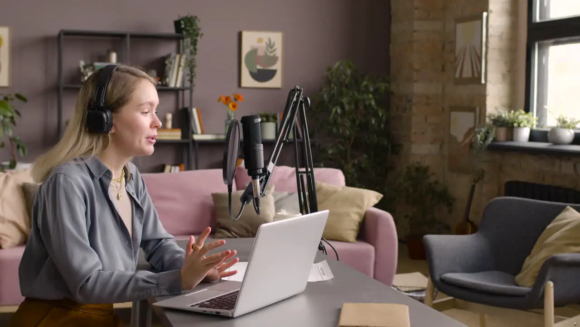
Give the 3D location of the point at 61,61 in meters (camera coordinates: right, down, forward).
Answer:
(-1.83, -0.82, 5.31)

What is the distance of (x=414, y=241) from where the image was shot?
5543mm

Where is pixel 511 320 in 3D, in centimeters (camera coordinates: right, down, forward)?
(130, 92, 388)

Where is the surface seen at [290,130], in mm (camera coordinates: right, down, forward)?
(1, -95, 1906)

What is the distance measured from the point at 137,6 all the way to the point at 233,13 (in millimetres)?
835

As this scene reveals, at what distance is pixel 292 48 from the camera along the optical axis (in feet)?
19.8

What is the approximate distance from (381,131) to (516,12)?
1.55 m

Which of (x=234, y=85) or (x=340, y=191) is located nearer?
(x=340, y=191)

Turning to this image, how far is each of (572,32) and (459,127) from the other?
4.01ft

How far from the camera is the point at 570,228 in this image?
3117mm

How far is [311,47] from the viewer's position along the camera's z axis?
6.10 m

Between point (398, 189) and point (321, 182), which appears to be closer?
point (321, 182)

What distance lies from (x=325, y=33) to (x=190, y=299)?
4.77m

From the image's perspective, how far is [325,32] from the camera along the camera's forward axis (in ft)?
20.1

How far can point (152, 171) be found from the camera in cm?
579

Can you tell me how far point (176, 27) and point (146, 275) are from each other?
419cm

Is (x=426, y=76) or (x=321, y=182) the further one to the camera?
(x=426, y=76)

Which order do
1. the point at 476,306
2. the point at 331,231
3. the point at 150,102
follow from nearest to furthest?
the point at 150,102 < the point at 476,306 < the point at 331,231

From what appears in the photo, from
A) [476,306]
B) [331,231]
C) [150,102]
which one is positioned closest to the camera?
[150,102]

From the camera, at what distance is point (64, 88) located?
5.49 m

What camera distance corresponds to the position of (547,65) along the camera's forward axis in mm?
5012

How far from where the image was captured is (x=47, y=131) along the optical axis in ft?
18.1

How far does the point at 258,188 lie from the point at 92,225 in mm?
435
